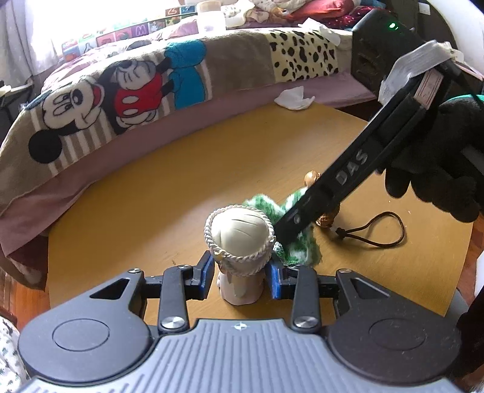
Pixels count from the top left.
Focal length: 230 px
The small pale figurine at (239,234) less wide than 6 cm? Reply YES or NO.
YES.

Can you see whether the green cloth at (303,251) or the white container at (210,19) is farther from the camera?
white container

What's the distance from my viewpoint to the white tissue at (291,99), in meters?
0.481

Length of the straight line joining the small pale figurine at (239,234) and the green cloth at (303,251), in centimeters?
6.1

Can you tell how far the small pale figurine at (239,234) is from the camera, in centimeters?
12.2

